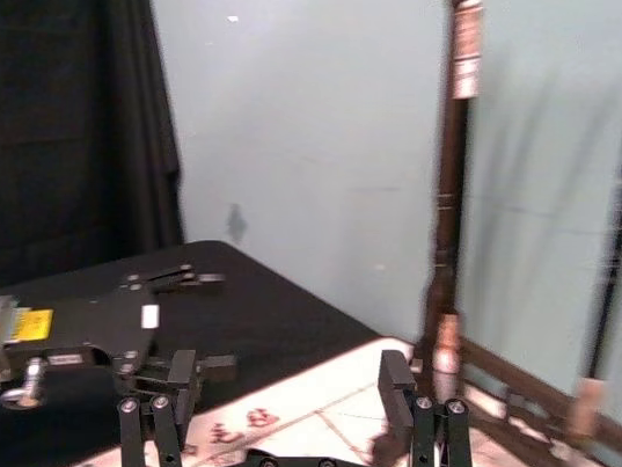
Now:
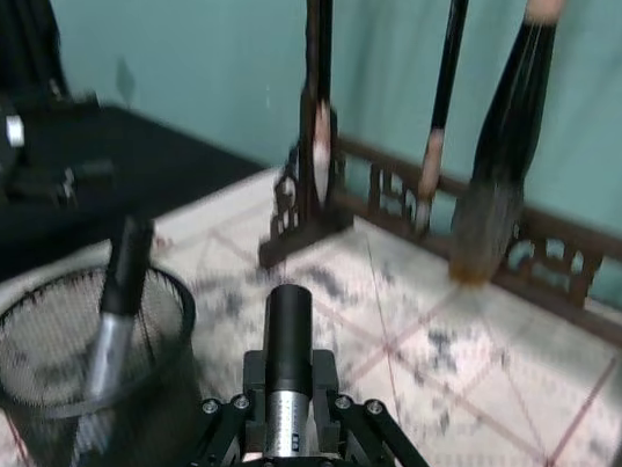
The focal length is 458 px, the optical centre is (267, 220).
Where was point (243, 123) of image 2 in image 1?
[351, 283]
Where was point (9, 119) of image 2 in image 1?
[147, 310]
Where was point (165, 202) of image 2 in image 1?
[270, 367]
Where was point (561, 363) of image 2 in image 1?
out of view
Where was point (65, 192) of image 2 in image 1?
[187, 391]
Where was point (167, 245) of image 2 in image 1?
[272, 423]
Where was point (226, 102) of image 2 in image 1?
[335, 260]
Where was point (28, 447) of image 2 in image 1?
out of view
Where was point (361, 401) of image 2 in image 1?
out of view
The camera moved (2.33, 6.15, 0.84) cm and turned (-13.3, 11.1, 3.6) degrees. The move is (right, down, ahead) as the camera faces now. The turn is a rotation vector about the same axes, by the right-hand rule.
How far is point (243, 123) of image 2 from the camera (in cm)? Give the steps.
Same point in image 1: (351, 283)
Lens distortion: small
Without the rotation = (351, 283) rotated by (13.3, -11.1, -3.6) degrees = (261, 173)
Parallax in y = 173 - 123 = 50 px
Pixels from centre = 173 - 220 = -47 px
Depth = (focal length · move down - pixels from centre · move ahead) / parallax = (458 · 6.15 - (-47) · 0.84) / 50 = (2816.7 - (-39.48)) / 50 = 2856.18 / 50 = 57.1 cm
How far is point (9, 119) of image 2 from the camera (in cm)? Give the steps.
Same point in image 1: (147, 310)
Lens distortion: small
Without the rotation = (147, 310) rotated by (13.3, -11.1, -3.6) degrees = (52, 215)
Parallax in y = 215 - 119 = 96 px
Pixels from centre = 215 - 220 = -5 px
Depth = (focal length · move down - pixels from centre · move ahead) / parallax = (458 · 6.15 - (-5) · 0.84) / 96 = (2816.7 - (-4.2)) / 96 = 2820.9 / 96 = 29.4 cm
